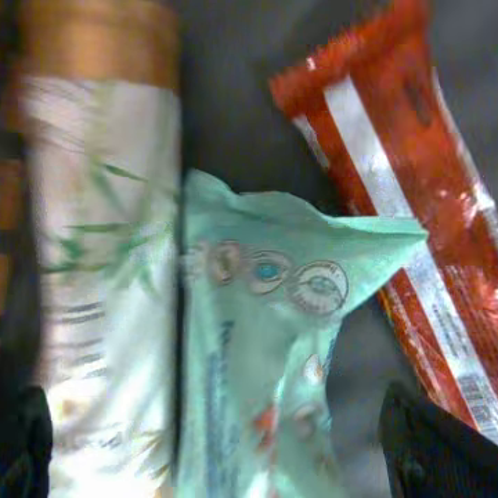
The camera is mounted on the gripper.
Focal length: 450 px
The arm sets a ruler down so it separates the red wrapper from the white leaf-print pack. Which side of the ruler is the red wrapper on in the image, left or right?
Right

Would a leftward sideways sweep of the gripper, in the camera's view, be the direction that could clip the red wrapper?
No

